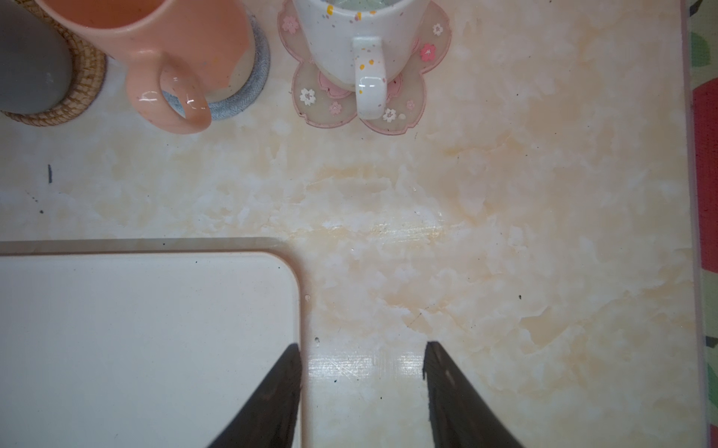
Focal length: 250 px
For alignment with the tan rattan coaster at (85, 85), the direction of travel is left.
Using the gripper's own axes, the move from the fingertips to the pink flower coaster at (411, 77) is 4.7 centimeters right, 8.8 centimeters up and 19.1 centimeters forward.
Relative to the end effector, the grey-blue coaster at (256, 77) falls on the left.
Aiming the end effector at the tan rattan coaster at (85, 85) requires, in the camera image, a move up.
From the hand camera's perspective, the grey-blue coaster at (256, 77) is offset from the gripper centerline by 8.9 centimeters up.
